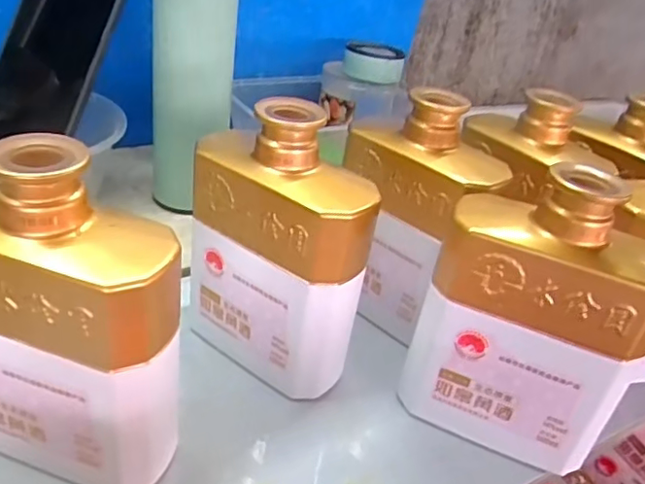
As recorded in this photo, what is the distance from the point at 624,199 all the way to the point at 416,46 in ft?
1.731

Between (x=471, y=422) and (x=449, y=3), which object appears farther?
(x=449, y=3)

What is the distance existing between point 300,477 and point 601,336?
0.171 m

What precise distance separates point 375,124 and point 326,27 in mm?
313

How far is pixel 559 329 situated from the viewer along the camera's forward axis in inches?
11.68

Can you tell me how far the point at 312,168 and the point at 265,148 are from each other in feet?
0.090

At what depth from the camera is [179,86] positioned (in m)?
0.447

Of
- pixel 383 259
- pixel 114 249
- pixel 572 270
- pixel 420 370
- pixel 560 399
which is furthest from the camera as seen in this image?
pixel 383 259

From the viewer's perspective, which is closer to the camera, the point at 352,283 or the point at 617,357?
the point at 617,357

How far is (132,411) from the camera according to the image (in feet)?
0.836

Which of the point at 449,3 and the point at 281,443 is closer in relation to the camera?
the point at 281,443

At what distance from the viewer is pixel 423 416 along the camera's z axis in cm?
35.7

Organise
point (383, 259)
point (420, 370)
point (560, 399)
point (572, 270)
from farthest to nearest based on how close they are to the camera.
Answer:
point (383, 259) → point (420, 370) → point (560, 399) → point (572, 270)

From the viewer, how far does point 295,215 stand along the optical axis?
297mm

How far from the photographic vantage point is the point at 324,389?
0.359 meters

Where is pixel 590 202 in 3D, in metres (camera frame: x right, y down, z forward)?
(0.125, -0.018, 0.278)

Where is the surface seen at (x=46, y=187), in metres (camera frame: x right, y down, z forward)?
(-0.106, -0.021, 0.220)

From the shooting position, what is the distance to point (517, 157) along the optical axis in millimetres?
412

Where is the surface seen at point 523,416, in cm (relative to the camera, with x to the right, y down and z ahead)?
(11.1, 9.7, 32.8)

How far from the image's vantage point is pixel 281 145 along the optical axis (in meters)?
0.307

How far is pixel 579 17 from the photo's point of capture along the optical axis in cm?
91.1

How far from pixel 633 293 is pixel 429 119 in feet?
0.515

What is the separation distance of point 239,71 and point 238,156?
335 mm
